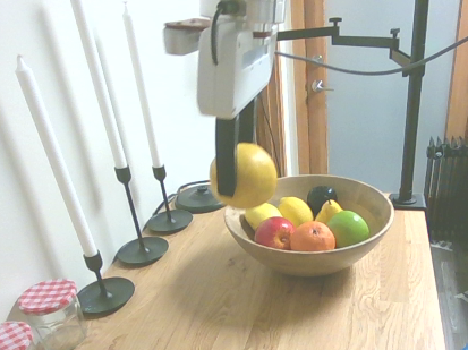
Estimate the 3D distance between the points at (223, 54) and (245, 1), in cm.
6.8
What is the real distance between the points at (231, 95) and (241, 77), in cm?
3.0
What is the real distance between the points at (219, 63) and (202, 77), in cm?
2.0
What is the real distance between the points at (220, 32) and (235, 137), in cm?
11.3
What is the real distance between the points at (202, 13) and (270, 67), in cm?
13.1
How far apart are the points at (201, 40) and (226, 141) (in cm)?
11.0
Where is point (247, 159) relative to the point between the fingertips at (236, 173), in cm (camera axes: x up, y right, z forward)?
2.2, 1.2, 2.5
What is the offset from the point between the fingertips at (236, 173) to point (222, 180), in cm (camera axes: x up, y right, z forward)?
-1.3, -1.2, -3.9
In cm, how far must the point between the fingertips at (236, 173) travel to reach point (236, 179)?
4.5
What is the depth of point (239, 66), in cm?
40.2
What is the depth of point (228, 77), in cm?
39.3
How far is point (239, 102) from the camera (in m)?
0.42
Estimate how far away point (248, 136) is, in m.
0.55
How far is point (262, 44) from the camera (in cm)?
50.1
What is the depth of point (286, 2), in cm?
44.3
